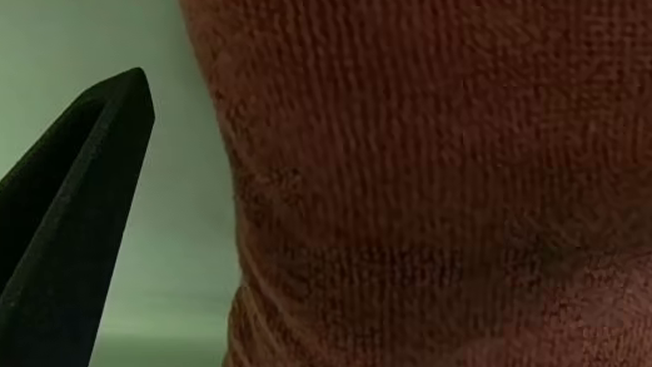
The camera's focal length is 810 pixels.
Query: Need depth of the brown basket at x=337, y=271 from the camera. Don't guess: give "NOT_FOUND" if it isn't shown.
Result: NOT_FOUND
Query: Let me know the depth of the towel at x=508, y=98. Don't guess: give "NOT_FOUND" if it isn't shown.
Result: ~0.089 metres.
